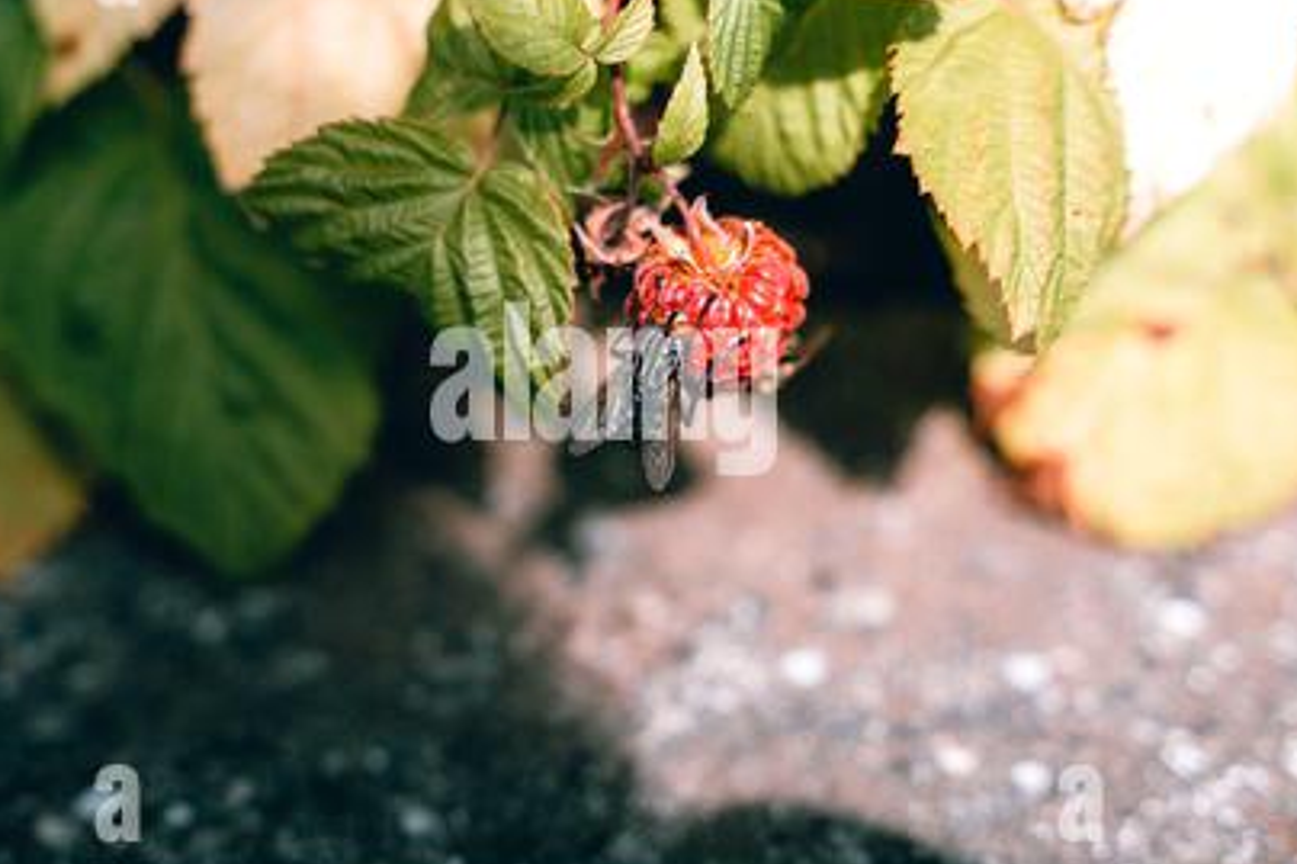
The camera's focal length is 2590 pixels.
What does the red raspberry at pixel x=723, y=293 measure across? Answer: around 1.5 cm
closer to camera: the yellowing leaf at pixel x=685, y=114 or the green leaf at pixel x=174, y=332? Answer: the yellowing leaf
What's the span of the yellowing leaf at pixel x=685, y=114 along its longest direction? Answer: around 1.0 cm
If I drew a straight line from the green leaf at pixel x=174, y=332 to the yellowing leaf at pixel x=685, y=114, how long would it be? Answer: around 9.3 cm
